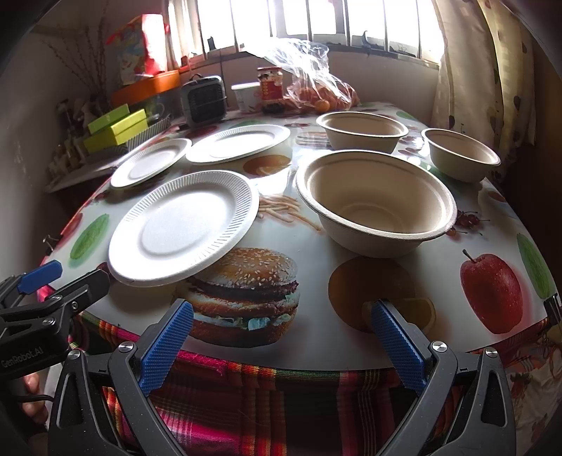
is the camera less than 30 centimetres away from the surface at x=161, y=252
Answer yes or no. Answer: Yes
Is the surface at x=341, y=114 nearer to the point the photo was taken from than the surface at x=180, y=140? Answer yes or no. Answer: Yes
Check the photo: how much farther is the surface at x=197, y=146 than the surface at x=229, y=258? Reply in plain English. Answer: Depth difference is 16.8 centimetres.
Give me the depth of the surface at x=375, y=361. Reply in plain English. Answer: Approximately 10.3 centimetres.
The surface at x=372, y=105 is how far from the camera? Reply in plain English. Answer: Depth: 55.4 centimetres.
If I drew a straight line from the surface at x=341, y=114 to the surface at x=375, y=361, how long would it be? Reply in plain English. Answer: About 33.6 centimetres.
